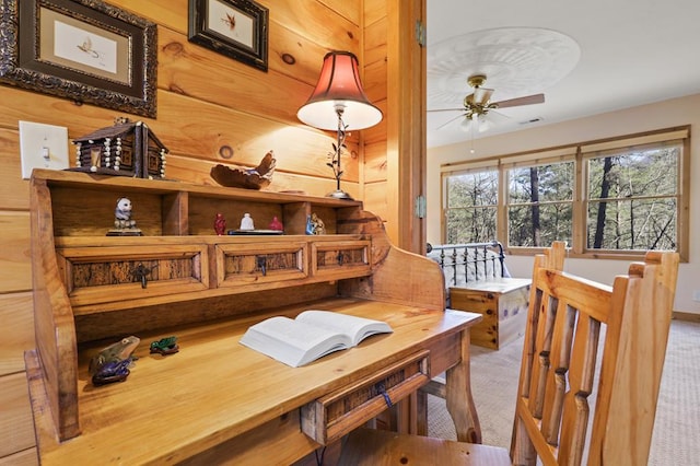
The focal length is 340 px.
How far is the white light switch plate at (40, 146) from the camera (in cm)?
83.3
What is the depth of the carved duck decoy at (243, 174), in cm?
108.3
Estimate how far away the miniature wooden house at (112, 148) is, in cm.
81.7
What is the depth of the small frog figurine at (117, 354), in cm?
68.6
